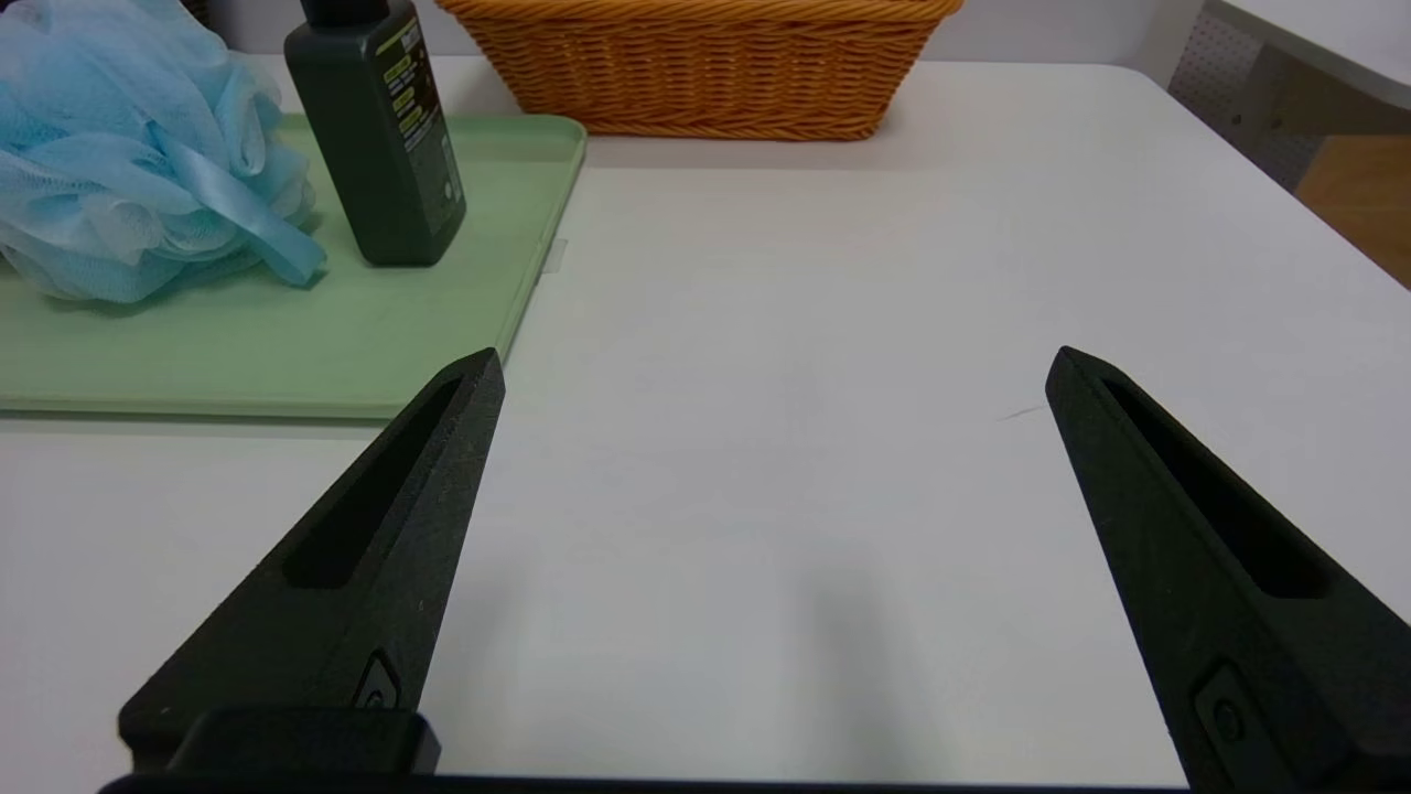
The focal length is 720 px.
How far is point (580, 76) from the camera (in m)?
0.42
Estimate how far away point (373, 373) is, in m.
0.28
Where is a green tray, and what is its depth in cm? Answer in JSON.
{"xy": [247, 345], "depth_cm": 29.8}
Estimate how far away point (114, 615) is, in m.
0.21
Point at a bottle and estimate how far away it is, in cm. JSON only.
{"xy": [355, 53], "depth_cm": 27.1}
